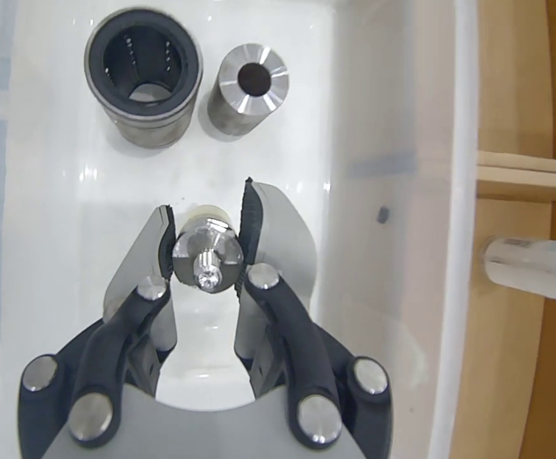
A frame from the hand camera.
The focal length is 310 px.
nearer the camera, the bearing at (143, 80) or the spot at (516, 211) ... the bearing at (143, 80)
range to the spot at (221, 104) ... 15.9 cm
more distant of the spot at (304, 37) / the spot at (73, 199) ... the spot at (304, 37)
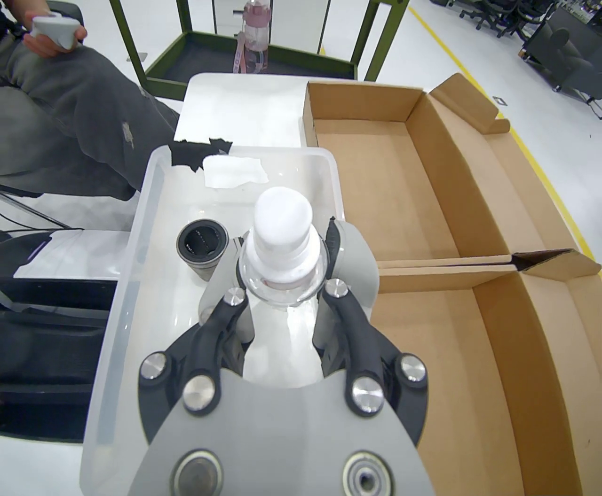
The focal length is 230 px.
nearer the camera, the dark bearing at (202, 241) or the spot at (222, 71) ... the dark bearing at (202, 241)
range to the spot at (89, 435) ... 13.1 cm
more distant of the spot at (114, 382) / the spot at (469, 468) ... the spot at (469, 468)
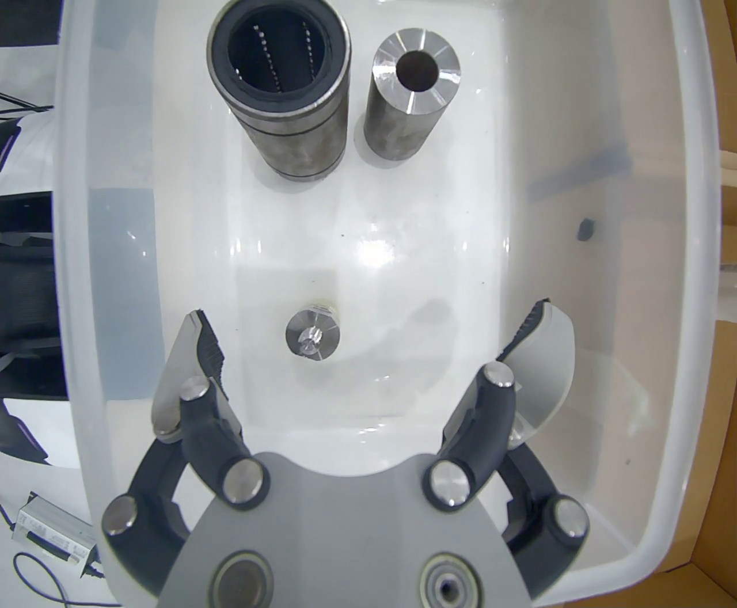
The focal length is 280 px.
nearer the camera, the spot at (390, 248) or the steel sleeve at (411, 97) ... the steel sleeve at (411, 97)
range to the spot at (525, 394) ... 8.2 cm
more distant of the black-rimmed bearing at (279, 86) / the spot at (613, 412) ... the black-rimmed bearing at (279, 86)
